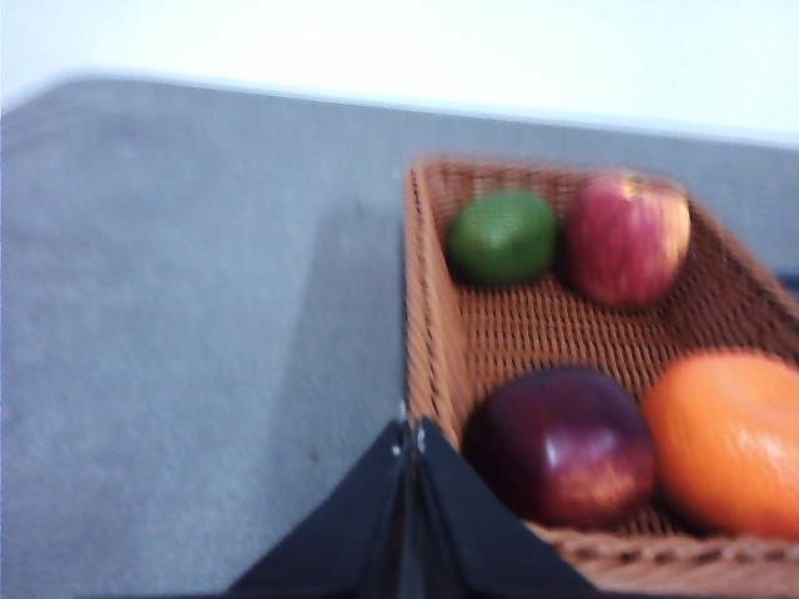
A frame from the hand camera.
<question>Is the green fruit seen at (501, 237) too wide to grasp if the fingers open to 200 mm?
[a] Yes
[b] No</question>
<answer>b</answer>
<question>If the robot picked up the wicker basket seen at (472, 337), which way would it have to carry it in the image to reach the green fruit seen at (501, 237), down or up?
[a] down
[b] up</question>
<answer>b</answer>
